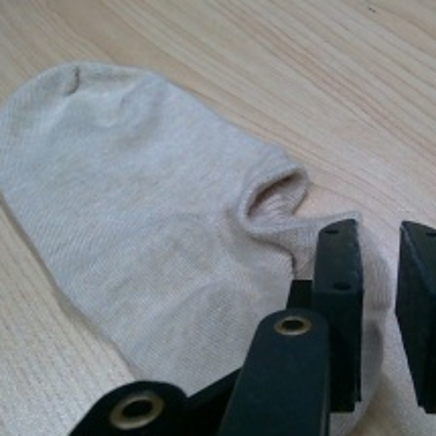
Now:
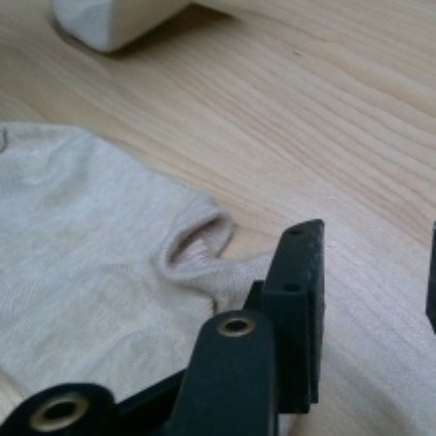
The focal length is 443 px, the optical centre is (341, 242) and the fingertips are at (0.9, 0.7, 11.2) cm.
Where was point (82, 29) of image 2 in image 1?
out of view
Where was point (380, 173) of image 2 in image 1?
out of view
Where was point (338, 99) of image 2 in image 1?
[416, 60]
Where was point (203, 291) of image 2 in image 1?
[283, 247]
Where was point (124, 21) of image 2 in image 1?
out of view
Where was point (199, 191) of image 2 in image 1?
[273, 145]
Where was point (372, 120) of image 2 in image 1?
out of view
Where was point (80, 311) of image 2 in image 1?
[155, 257]
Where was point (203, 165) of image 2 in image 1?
[276, 119]
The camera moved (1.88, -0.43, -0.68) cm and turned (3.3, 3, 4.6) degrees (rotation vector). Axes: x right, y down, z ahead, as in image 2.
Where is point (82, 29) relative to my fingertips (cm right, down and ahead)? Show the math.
Match in image 1: out of view, so can't triangulate
Depth ≈ 23.7 cm
Right of the camera ≈ -14.1 cm
Down from the camera ≈ -11.6 cm
Offset = (right, down, depth) - fingertips = (-14.1, -11.6, 23.7) - (0.9, 0.7, 11.2) = (-15.0, -12.3, 12.5) cm
Would closing now pinch that exact spot? no
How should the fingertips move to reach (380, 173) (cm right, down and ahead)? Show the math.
Match in image 1: out of view, so can't triangulate
Depth ≈ 18.3 cm
Right of the camera = (x - centre x) · depth / focal length = (380 - 341) · 18.3 / 443 = 1.6 cm
Down from the camera = (y - centre y) · depth / focal length = (173 - 242) · 18.3 / 443 = -2.9 cm
Offset = (right, down, depth) - fingertips = (1.6, -2.9, 18.3) - (0.9, 0.7, 11.2) = (0.7, -3.6, 7.1) cm
Would closing now pinch that exact spot? no
